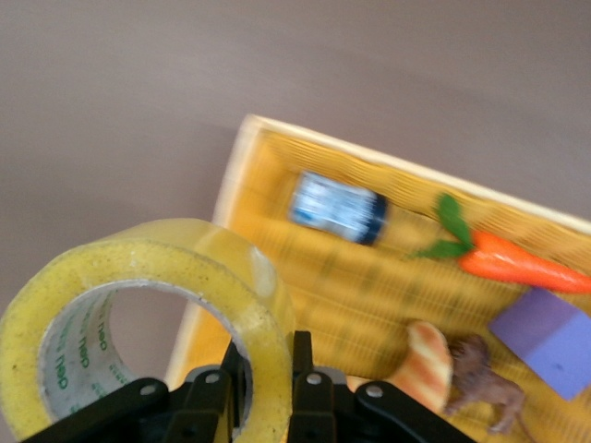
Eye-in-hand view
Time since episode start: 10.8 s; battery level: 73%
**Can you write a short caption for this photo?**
A robot gripper with a roll of clear yellowish tape, beside a yellow woven basket of toys and small objects.

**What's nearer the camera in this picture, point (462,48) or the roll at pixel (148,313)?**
point (462,48)

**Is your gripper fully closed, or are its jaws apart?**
My gripper's jaws are apart, with one of them passing through a ring-shaped object.

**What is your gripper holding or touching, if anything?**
My gripper is holding a roll of yellowish clear packing tape, with one jaw inside the ring.

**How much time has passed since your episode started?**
10.8 s

